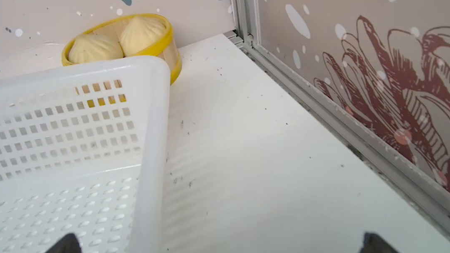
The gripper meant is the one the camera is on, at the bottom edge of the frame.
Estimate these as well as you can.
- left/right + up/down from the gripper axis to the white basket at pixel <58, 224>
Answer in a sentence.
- Go 5.8 inches left and 5.1 inches down.
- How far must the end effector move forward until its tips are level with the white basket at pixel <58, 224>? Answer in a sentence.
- It's 4.5 inches.
